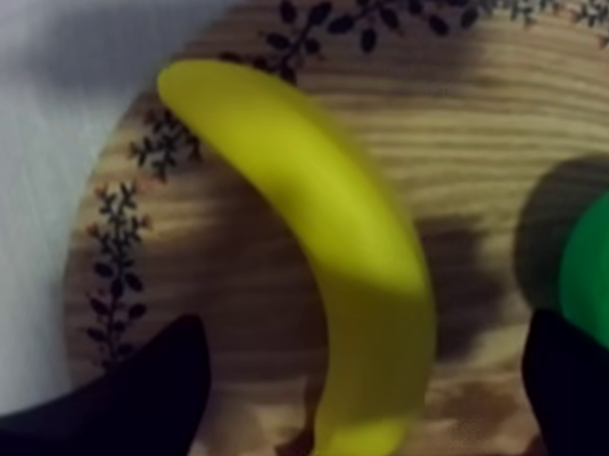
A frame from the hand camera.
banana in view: True.
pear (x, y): No pear visible.
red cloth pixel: Not in frame.
